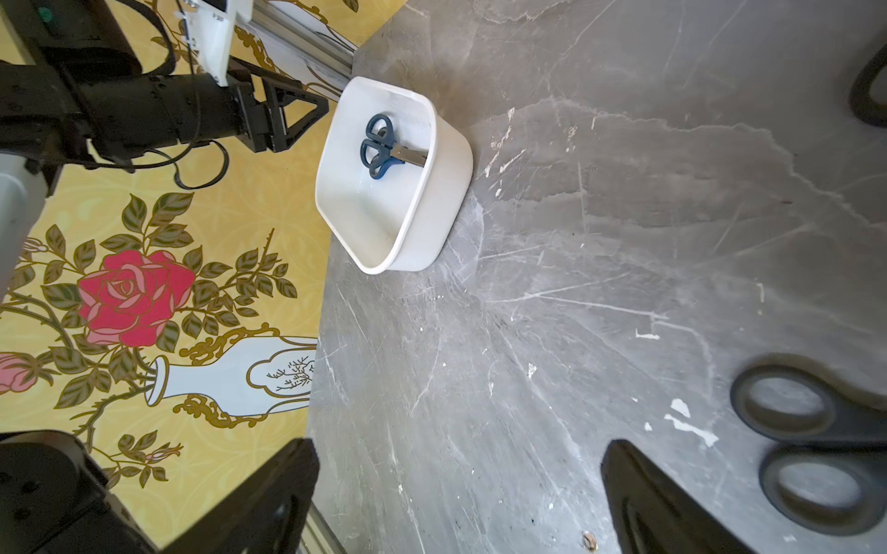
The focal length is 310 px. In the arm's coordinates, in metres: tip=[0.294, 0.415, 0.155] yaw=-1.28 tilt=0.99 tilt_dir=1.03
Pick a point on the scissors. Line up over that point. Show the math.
Scissors: at (811, 435)
Going straight down, the gripper lands at: (620, 401)
Offset right in the picture ~ 0.078 m
Offset up in the picture ~ -0.005 m
Picture right, in the arm's axes = (cos(yaw), sin(yaw)) = (cos(-1.28), sin(-1.28)) = (0.287, -0.958)
Picture up, in the arm's axes = (-sin(yaw), cos(yaw)) = (0.958, 0.287)
Move = offset right * picture right + offset up * picture up = 0.078 * (0.287, -0.958) + (-0.005) * (0.958, 0.287) = (0.018, -0.076) m
Target = tip + move = (0.294, 0.415) + (0.018, -0.076) = (0.312, 0.339) m
Distance to move = sqrt(0.018**2 + (-0.076)**2) = 0.078 m
Lined up already (within 0.02 m)? 0.078 >= 0.02, so no
